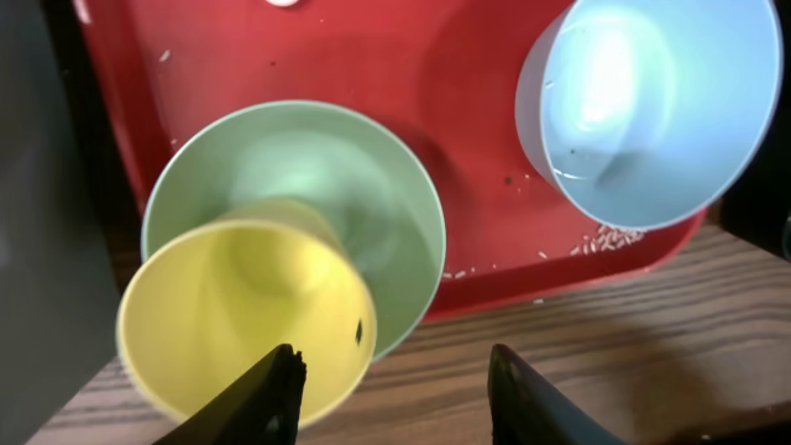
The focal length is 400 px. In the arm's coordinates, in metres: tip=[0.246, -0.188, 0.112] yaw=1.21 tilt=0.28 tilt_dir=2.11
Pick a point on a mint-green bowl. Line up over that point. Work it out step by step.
Mint-green bowl: at (357, 186)
Where the gripper would land: (373, 303)
Offset right in the image ≈ 0.001 m
Offset up in the image ≈ 0.027 m
Image right, in the arm's axes = (cos(yaw), sin(yaw)) = (cos(1.21), sin(1.21)) = (0.353, 0.936)
Image up, in the arm's axes = (-sin(yaw), cos(yaw)) = (-0.936, 0.353)
Move = offset right * image right + offset up * image up = 0.001 * (0.353, 0.936) + 0.027 * (-0.936, 0.353) = (-0.025, 0.010) m
Goal = tip + move = (0.246, -0.188) + (-0.025, 0.010) = (0.221, -0.178) m
Length of the move = sqrt((-0.025)^2 + 0.010^2) = 0.027 m
Lined up before moving (within 0.02 m)? 0.027 >= 0.02, so no
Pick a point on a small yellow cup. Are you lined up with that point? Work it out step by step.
Small yellow cup: at (247, 315)
Where the gripper would land: (373, 303)
Offset right in the image ≈ -0.051 m
Offset up in the image ≈ -0.028 m
Image right, in the arm's axes = (cos(yaw), sin(yaw)) = (cos(1.21), sin(1.21)) = (0.353, 0.936)
Image up, in the arm's axes = (-sin(yaw), cos(yaw)) = (-0.936, 0.353)
Move = offset right * image right + offset up * image up = -0.051 * (0.353, 0.936) + (-0.028) * (-0.936, 0.353) = (0.008, -0.058) m
Goal = tip + move = (0.246, -0.188) + (0.008, -0.058) = (0.254, -0.246) m
Length of the move = sqrt(0.008^2 + (-0.058)^2) = 0.059 m
Lined up (within 0.02 m)? 0.059 >= 0.02, so no
